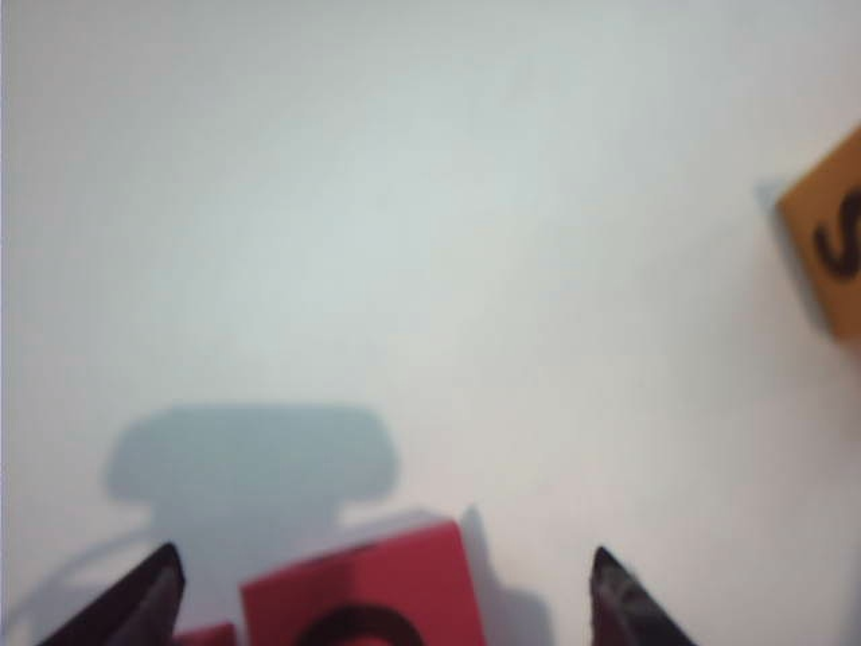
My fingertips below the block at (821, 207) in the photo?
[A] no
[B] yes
[B] yes

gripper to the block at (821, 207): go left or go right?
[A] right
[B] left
[A] right

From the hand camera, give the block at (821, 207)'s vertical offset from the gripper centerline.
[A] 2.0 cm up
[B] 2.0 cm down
[A] 2.0 cm up

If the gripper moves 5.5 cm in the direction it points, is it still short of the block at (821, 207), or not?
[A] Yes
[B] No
[A] Yes

